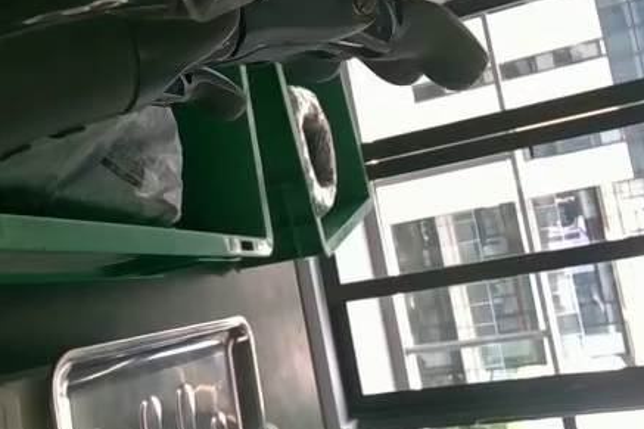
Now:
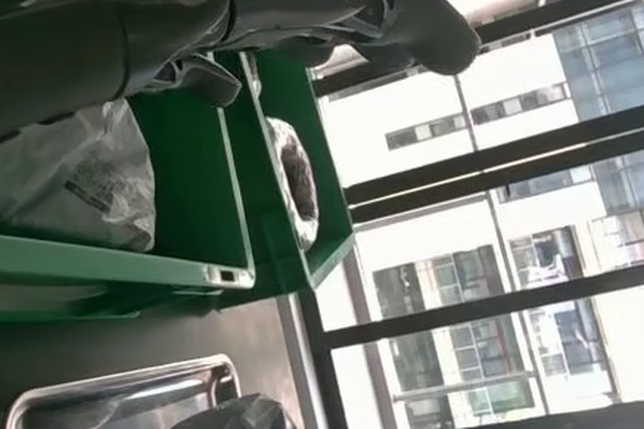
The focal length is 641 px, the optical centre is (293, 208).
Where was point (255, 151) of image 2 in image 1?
[277, 121]
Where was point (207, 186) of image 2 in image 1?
[231, 158]
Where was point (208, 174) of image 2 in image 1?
[233, 147]
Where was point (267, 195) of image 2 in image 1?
[287, 163]
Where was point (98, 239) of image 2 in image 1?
[131, 212]
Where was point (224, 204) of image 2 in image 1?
[247, 176]
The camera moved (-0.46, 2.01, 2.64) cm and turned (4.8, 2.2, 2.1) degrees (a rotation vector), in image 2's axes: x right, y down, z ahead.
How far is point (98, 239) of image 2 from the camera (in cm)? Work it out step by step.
Same point in image 1: (131, 212)
Lens distortion: small
Without the rotation = (131, 212) rotated by (-4.8, -2.2, -2.1) degrees = (105, 273)
Parallax in y = 273 - 239 = 34 px
Pixels from centre = 273 - 208 = 65 px
Depth = (focal length · move down - pixels from centre · move ahead) / parallax = (641 · 2.01 - 65 · 2.64) / 34 = (1288.41 - 171.6) / 34 = 1116.81 / 34 = 32.8 cm
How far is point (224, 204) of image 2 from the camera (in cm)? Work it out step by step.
Same point in image 1: (247, 176)
Lens distortion: small
Without the rotation = (247, 176) rotated by (-4.8, -2.2, -2.1) degrees = (222, 232)
Parallax in y = 232 - 204 = 28 px
Pixels from centre = 232 - 208 = 24 px
Depth = (focal length · move down - pixels from centre · move ahead) / parallax = (641 · 2.01 - 24 · 2.64) / 28 = (1288.41 - 63.36) / 28 = 1225.05 / 28 = 43.8 cm
